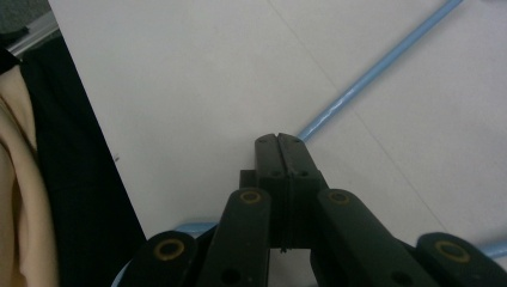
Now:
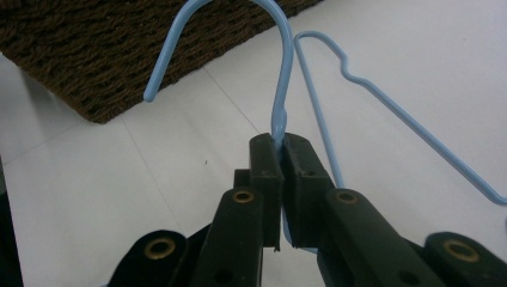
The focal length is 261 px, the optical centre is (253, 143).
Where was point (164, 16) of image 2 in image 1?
out of view
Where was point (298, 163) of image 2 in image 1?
on the gripper
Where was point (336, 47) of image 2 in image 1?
out of view
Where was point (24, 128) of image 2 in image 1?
out of view
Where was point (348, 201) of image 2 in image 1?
on the gripper
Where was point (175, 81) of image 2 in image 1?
out of view
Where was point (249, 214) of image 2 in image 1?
on the gripper
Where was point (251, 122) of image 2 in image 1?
out of view
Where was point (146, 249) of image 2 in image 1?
on the gripper
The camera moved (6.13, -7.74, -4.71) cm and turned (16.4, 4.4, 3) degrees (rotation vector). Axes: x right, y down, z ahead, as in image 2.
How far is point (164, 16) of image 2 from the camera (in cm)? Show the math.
Same point in image 1: out of view, so can't triangulate
Estimated depth ≈ 20.3 cm
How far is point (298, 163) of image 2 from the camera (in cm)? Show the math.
Same point in image 1: it moves with the camera, so can't triangulate
Estimated depth ≈ 8.1 cm
